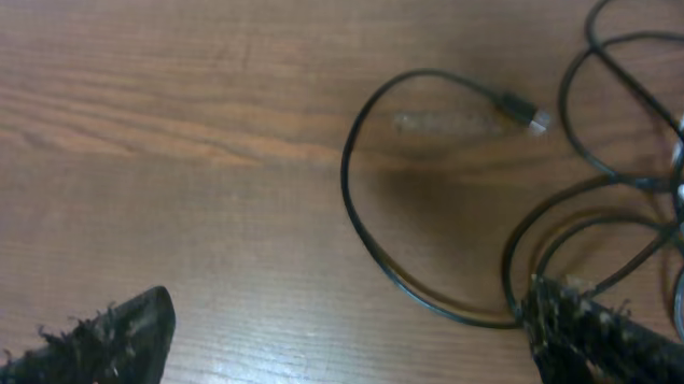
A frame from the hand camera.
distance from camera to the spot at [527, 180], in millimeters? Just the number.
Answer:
256
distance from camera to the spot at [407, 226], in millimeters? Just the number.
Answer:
253
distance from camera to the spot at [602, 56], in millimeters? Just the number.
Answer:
275
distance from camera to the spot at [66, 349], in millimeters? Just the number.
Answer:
62
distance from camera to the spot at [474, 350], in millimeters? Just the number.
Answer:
232
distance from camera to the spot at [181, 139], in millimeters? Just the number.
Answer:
279
